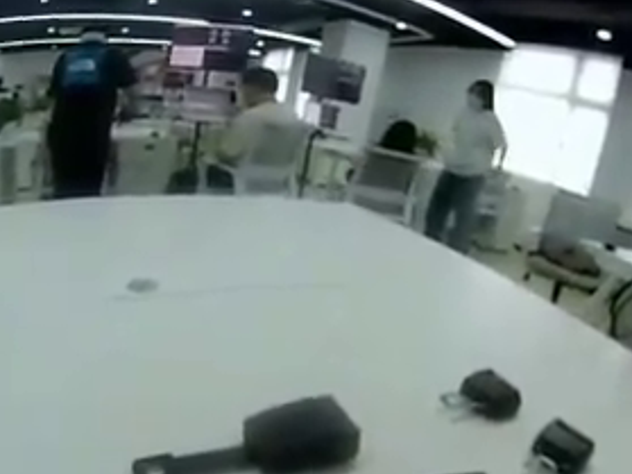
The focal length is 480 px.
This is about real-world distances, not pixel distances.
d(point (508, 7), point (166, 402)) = 579 centimetres
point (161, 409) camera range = 34 centimetres
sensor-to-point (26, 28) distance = 509 centimetres
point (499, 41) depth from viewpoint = 559 centimetres
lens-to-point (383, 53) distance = 692 centimetres
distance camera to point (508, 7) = 483 centimetres
